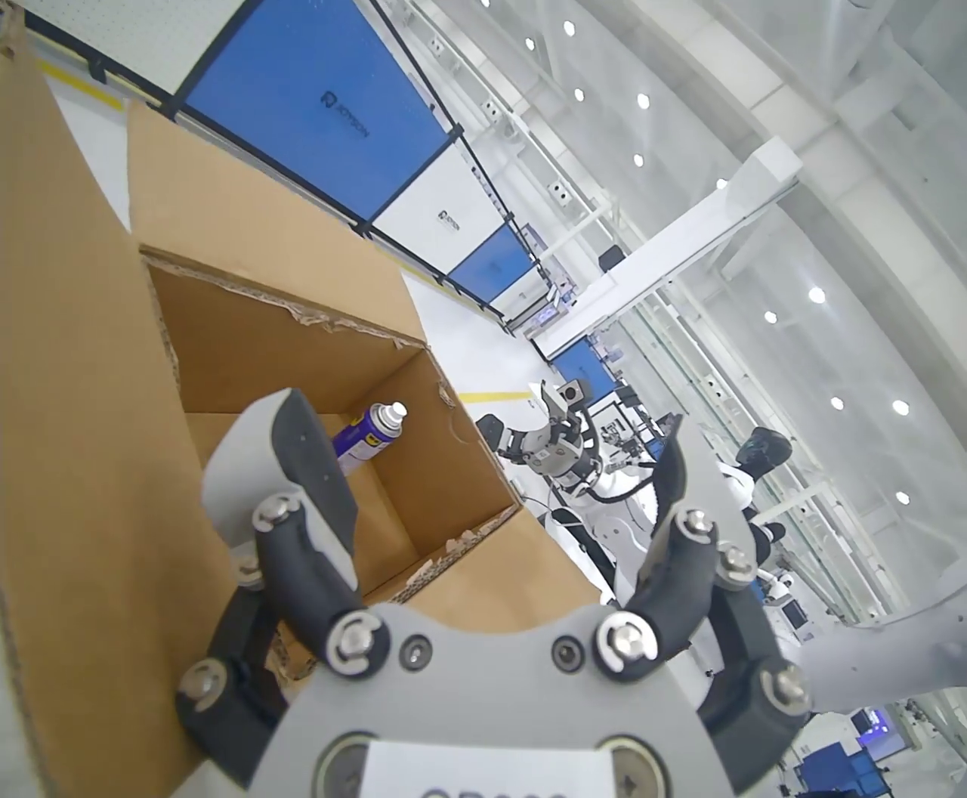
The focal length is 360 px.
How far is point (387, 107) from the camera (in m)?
2.174
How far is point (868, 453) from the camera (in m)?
6.068
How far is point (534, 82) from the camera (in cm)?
681.1
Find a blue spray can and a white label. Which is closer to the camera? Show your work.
Blue spray can: at (371, 433), depth ~ 35.8 cm
White label: at (397, 768), depth ~ 4.7 cm
Comparison: 4.7 < 35.8
Closer to the camera: white label
